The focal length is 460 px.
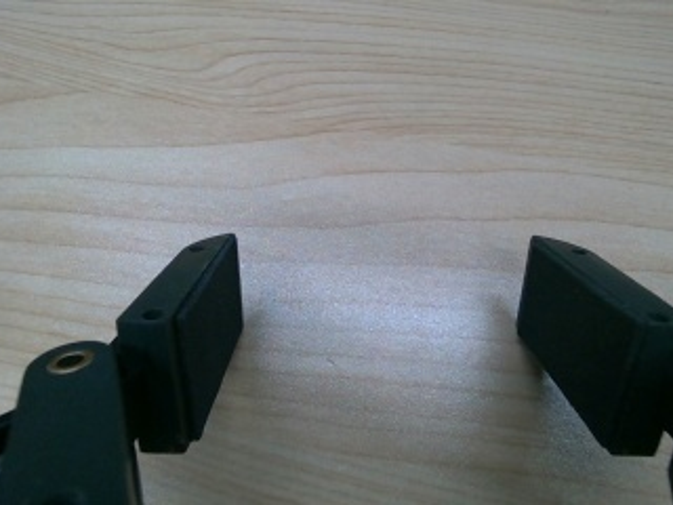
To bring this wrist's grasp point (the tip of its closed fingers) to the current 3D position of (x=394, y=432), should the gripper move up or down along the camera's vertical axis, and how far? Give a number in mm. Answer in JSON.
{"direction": "down", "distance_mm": 31}

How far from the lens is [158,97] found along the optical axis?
0.14 m

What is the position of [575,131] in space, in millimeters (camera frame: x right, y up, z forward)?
(71, 36, 133)

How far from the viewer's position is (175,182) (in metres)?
0.12

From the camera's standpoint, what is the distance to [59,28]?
157 millimetres

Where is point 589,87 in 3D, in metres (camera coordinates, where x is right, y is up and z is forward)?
(0.080, 0.052, 0.142)

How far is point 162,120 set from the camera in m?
0.14

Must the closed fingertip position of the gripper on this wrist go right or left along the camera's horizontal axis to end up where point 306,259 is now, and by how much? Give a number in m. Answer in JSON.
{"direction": "left", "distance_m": 0.018}

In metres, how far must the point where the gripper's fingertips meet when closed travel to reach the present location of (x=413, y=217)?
0.02

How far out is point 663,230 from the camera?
117 mm

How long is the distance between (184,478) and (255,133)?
9.1 cm

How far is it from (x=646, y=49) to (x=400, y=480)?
0.16 m

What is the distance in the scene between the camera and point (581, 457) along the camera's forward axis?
3.62 inches

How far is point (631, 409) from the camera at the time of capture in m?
0.07

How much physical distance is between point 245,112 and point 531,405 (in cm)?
11.0

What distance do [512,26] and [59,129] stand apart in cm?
15.0

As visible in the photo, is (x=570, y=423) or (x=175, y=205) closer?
(x=570, y=423)

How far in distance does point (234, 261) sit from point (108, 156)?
0.07 meters

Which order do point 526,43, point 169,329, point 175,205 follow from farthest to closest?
point 526,43 → point 175,205 → point 169,329

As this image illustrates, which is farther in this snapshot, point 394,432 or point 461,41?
point 461,41

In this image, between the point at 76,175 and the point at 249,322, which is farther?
the point at 76,175

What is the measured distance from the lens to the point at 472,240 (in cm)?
11.6

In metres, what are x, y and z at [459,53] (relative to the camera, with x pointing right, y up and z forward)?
(0.041, 0.066, 0.150)

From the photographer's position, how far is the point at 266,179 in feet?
0.41

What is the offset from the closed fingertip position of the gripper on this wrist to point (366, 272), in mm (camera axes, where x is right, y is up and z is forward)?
(-3, 2, 0)

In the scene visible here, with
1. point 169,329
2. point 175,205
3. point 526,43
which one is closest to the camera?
point 169,329

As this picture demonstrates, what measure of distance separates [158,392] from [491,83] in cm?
13.0
